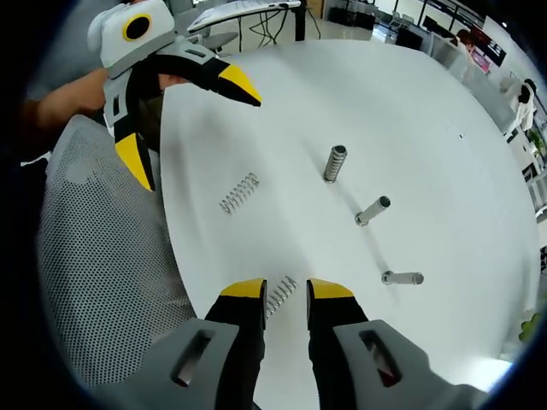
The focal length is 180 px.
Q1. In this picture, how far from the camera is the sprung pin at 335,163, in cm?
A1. Around 17 centimeters

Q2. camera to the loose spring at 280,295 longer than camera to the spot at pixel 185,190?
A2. No

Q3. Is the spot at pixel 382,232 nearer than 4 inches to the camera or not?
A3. No

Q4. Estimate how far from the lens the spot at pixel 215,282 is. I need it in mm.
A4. Around 165 millimeters

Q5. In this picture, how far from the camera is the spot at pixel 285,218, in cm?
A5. Around 19 centimeters

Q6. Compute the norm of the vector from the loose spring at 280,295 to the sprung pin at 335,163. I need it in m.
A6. Around 0.14 meters

